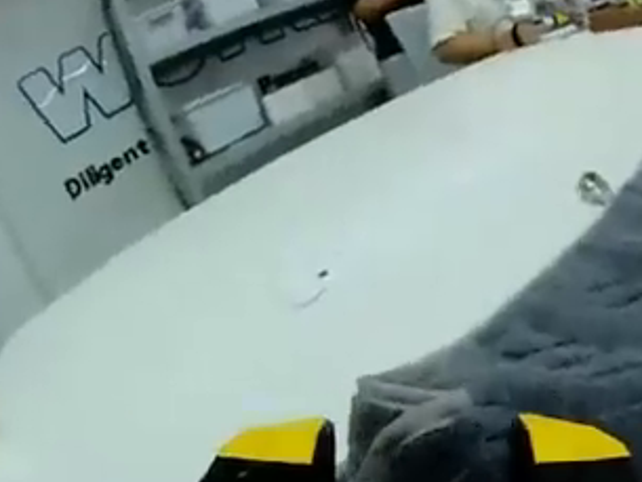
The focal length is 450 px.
Roughly how much farther back than the surface at x=188, y=430 is the surface at x=232, y=150 in cm? A rough figure will do. Return JSON. Answer: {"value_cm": 192}
Work out how far the surface at x=87, y=175 is from the camera's viewpoint. Give it in cm. A rough figure will do. Return JSON. Answer: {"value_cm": 224}
How far is the surface at x=548, y=459 located from the surface at x=87, y=175 in cm? A rough figure will do. Return JSON. Answer: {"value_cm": 260}
Need to know if the surface at x=586, y=137 is further from the camera than the surface at x=135, y=55. Return JSON. Answer: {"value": false}
What's the distance to the surface at x=579, y=106 from the camera position in cm? A rough figure will do. Return JSON. Answer: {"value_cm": 46}
Depth estimate for the surface at x=548, y=459, please. Give it in cm. A rough figure will do. Return JSON. Answer: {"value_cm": 8}
